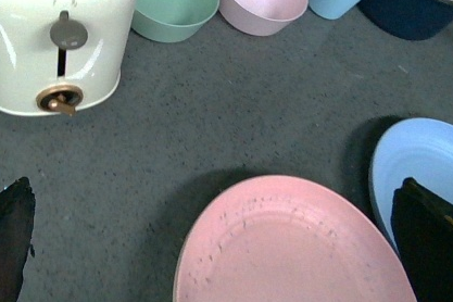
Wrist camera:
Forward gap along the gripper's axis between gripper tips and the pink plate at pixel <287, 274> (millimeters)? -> It's 182 millimeters.
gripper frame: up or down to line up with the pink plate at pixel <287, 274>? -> Move the gripper down.
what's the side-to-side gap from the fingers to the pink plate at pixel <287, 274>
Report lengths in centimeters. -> I'd say 9.5 centimeters to the right.
